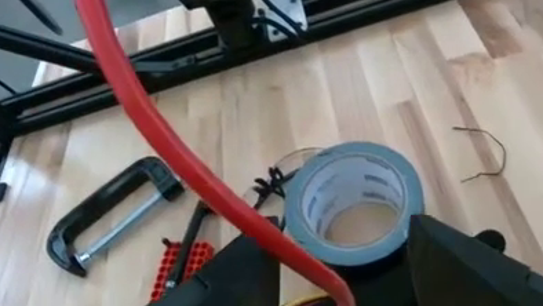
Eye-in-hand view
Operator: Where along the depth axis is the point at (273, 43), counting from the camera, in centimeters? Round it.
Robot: 57
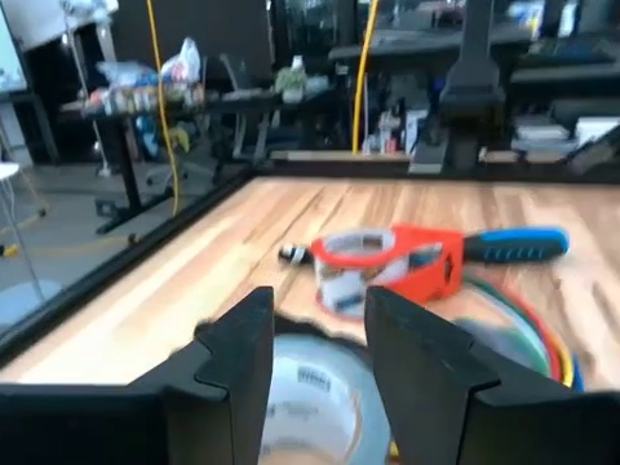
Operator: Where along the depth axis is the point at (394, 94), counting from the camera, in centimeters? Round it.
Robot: 342
